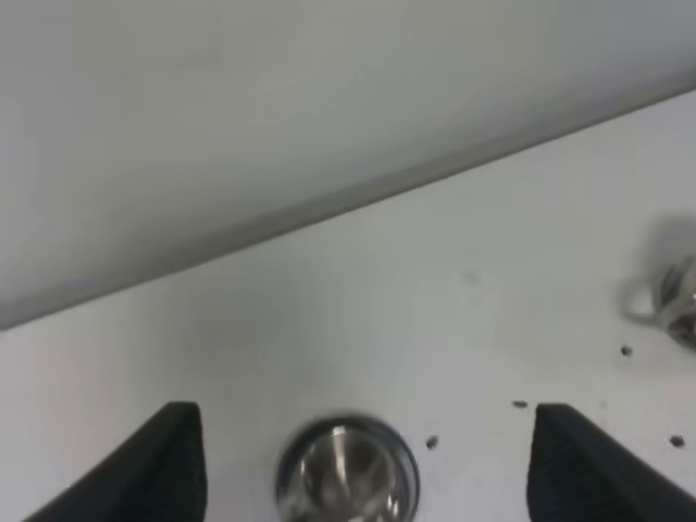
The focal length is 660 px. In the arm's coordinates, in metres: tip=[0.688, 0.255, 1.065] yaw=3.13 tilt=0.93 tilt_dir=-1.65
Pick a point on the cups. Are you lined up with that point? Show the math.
Cups: at (345, 476)
Where the gripper would land if it went straight down: below the picture
Gap right in the picture ≈ 0.017 m
Gap up in the picture ≈ 0.059 m
Picture right, in the arm's axes = (cos(yaw), sin(yaw)) = (cos(3.13), sin(3.13)) = (-1.000, 0.012)
Picture up, in the arm's axes = (-sin(yaw), cos(yaw)) = (-0.012, -1.000)
Move = gap right * picture right + gap up * picture up = 0.017 * (-1.000, 0.012) + 0.059 * (-0.012, -1.000) = (-0.018, -0.059) m
New position = tip + move = (0.688, 0.255) + (-0.018, -0.059) = (0.670, 0.196) m
Distance to move = sqrt((-0.018)^2 + (-0.059)^2) = 0.062 m
Lined up (within 0.02 m)? 0.062 >= 0.02, so no
